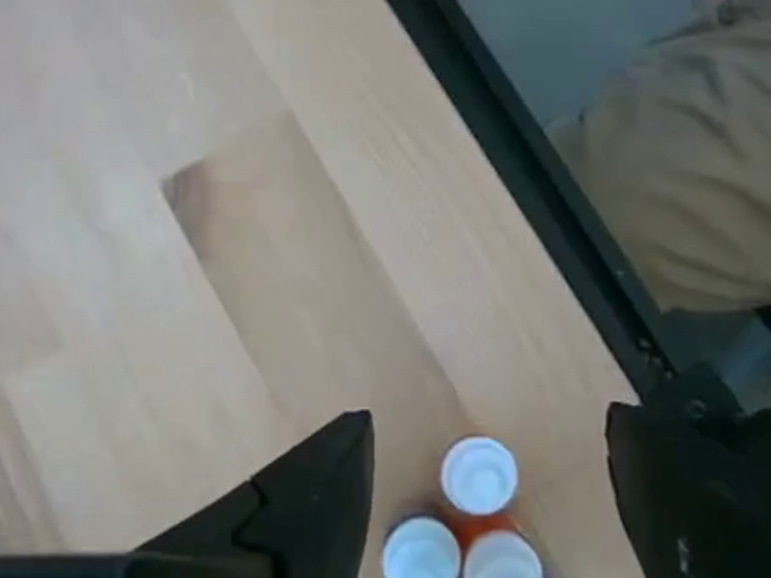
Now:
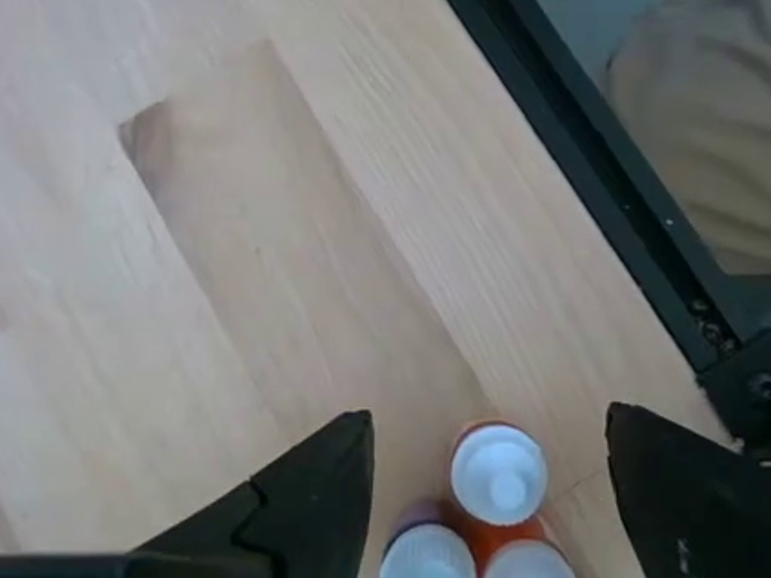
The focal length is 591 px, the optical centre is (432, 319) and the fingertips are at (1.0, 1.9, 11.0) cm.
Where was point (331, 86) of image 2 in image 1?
[343, 150]
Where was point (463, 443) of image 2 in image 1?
[451, 450]
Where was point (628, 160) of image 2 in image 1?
[586, 221]
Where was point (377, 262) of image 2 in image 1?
[378, 300]
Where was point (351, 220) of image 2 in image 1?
[358, 264]
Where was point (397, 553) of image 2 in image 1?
[396, 538]
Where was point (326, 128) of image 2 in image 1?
[338, 186]
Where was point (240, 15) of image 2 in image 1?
[269, 90]
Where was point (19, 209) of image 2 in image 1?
[72, 249]
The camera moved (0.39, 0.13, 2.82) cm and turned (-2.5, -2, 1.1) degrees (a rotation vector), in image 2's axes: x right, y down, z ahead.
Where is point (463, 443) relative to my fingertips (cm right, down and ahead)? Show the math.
Match in image 1: (451, 450)
Lens distortion: small
Corrected for the turn = (451, 450) rotated by (2.5, 2, -1.1) degrees = (474, 423)
Disparity in y = 423 - 443 = -20 px
Pixels from centre = 423 - 319 = 104 px
Depth = (focal length * move down - pixels from centre * move ahead) / disparity = (591 * 0.13 - 104 * 2.82) / (-20) = (76.83 - 293.28) / (-20) = -216.45 / (-20) = 10.8 cm
Right of the camera = (x - centre x) * depth / focal length = (463 - 432) * 10.8 / 591 = 0.6 cm
Down from the camera = (y - centre y) * depth / focal length = (443 - 319) * 10.8 / 591 = 2.3 cm
Offset = (right, down, depth) - fingertips = (0.6, 2.3, 10.8) - (1.0, 1.9, 11.0) = (-0.4, 0.4, -0.2) cm
Between the fingers? yes
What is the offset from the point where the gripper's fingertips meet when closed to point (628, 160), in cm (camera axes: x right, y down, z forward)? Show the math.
Match in image 1: (586, 221)
Lens distortion: small
Corrected for the turn = (586, 221) rotated by (2.5, 2, -1.1) degrees = (607, 190)
Disparity in y = 190 - 160 = 30 px
Pixels from centre = 190 - 319 = -129 px
Depth = (focal length * move down - pixels from centre * move ahead) / disparity = (591 * 0.13 - (-129) * 2.82) / 30 = (76.83 - (-363.78)) / 30 = 440.61 / 30 = 14.7 cm
Right of the camera = (x - centre x) * depth / focal length = (628 - 432) * 14.7 / 591 = 4.9 cm
Down from the camera = (y - centre y) * depth / focal length = (160 - 319) * 14.7 / 591 = -4.0 cm
Offset = (right, down, depth) - fingertips = (4.9, -4.0, 14.7) - (1.0, 1.9, 11.0) = (3.9, -5.9, 3.7) cm
Between the fingers? no
